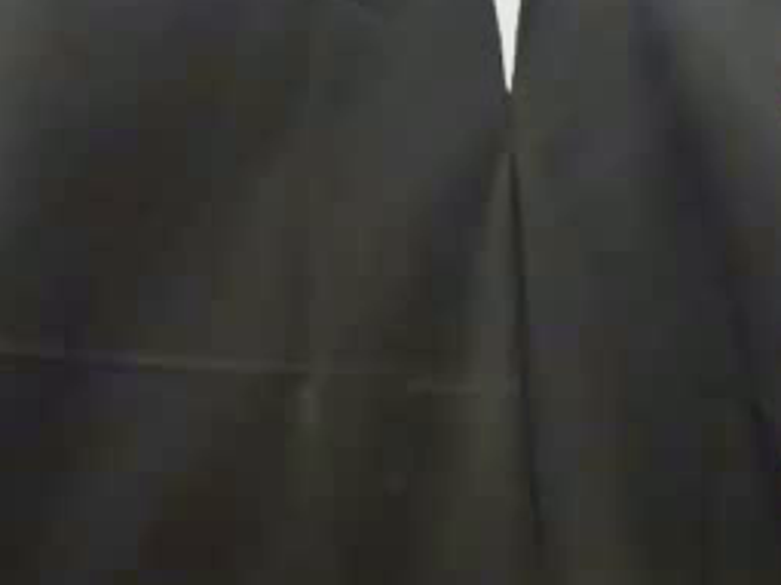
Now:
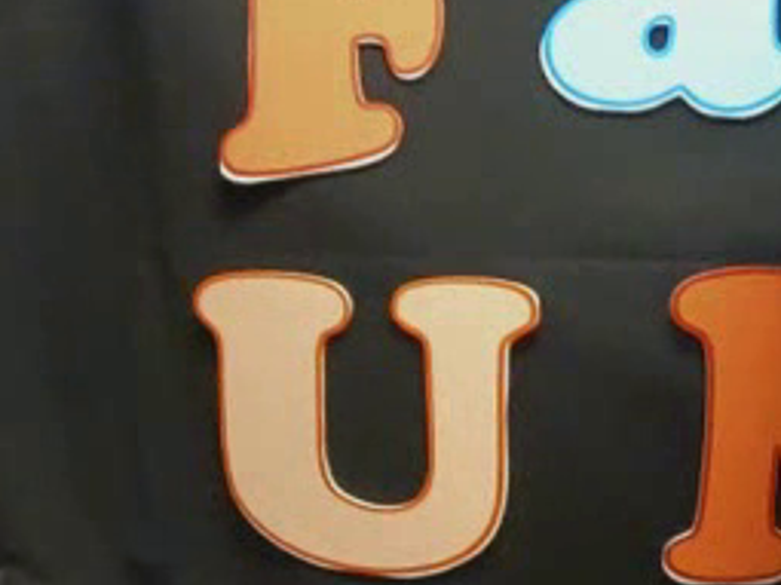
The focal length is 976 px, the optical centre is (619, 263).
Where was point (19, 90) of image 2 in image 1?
[590, 239]
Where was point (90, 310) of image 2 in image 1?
[671, 460]
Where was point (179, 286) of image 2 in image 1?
[777, 437]
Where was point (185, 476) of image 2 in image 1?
out of view
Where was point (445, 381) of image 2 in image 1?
out of view
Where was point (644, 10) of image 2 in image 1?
out of view
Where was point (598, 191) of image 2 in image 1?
out of view
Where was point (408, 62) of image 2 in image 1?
out of view
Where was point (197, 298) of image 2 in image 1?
out of view
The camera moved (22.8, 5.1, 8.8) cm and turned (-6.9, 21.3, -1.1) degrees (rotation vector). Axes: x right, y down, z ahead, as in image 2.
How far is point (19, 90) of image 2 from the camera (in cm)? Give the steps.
Same point in image 1: (590, 239)
Lens distortion: too large to triangulate
Depth by eye ≈ 89.8 cm
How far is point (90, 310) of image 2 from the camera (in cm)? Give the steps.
Same point in image 1: (671, 460)
Lens distortion: too large to triangulate
Depth by eye ≈ 89.6 cm
